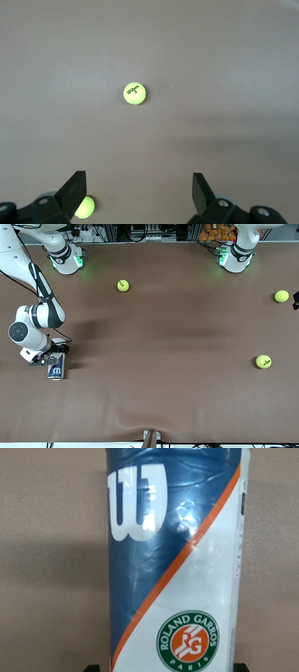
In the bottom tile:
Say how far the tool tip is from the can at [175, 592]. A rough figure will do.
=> Roughly 0.09 m.
